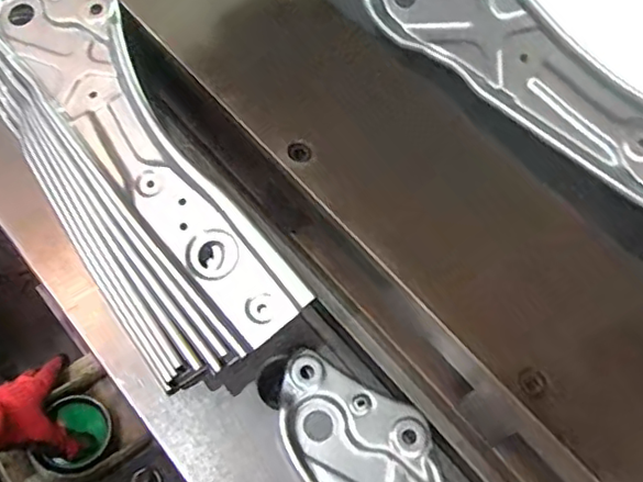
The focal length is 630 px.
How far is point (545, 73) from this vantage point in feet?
1.56

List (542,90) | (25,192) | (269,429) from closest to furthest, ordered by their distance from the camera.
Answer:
(542,90), (269,429), (25,192)

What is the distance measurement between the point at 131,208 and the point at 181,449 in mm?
209

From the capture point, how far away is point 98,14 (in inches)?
22.09

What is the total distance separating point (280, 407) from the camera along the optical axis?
551 millimetres

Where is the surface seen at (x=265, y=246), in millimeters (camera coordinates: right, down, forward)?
(-45, 4, 505)

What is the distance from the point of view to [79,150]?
0.54 m

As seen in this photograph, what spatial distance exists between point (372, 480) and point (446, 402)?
0.295 ft

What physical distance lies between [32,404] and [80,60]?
1.062 ft

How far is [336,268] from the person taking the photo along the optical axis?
594mm

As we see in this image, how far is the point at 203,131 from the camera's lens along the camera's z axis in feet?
1.93

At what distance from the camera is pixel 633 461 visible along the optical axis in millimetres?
452

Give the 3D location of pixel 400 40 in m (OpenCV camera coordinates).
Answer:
(0.069, -0.176, 0.548)

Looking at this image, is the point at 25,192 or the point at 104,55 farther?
the point at 25,192

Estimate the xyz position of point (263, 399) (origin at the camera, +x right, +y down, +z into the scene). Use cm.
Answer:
(-5.2, 13.8, 55.7)

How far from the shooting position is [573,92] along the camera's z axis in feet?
1.54

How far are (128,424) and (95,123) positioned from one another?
1.079 ft

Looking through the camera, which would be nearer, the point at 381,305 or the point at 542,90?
the point at 542,90

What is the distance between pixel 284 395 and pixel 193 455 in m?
0.09

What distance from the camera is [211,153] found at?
59.9 centimetres

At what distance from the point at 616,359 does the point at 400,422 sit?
0.18 metres

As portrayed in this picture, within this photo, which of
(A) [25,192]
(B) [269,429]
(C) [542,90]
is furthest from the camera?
(A) [25,192]
